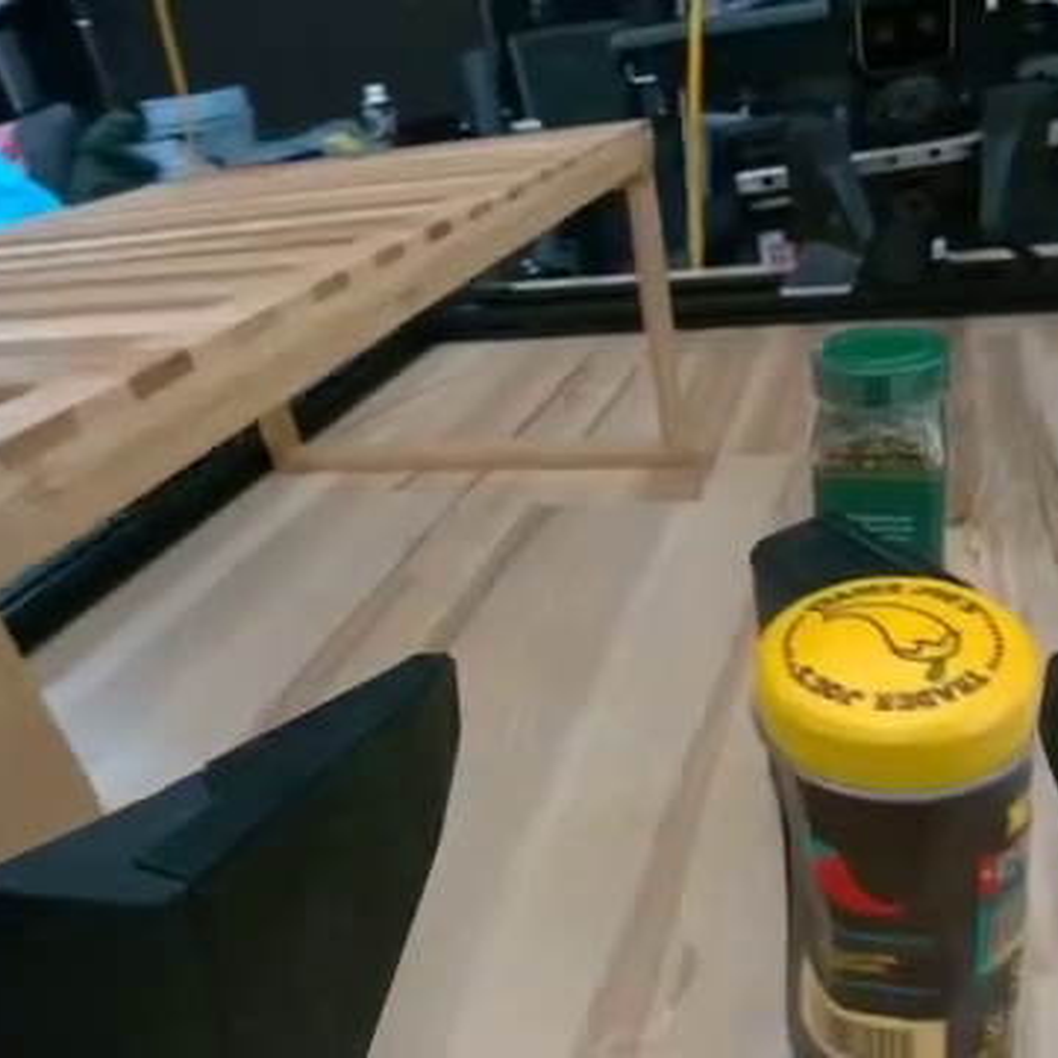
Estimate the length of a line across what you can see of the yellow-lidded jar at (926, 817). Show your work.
Physical span ≈ 4.0 cm
Edge pixels: (786, 817), (1027, 817)
Apparent span = 1027 − 786 = 241 px
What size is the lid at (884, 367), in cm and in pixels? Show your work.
Physical span ≈ 4.0 cm
Edge pixels: (815, 367), (947, 367)
Apparent span = 947 − 815 = 132 px
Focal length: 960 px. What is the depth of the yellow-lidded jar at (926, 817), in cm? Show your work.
Depth = focal length × physical span ÷ apparent span = 960 × 4.0 ÷ 241 = 15.9 cm
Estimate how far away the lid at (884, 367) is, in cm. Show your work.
Depth = focal length × physical span ÷ apparent span = 960 × 4.0 ÷ 132 = 29.1 cm
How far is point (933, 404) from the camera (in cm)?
29.9
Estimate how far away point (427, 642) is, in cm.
39.8
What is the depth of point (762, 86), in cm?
109.0
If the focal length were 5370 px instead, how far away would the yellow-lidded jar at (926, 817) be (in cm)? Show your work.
Depth = focal length × physical span ÷ apparent span = 5370 × 4.0 ÷ 241 = 89.1 cm
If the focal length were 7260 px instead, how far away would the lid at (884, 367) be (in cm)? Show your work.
Depth = focal length × physical span ÷ apparent span = 7260 × 4.0 ÷ 132 = 220.0 cm
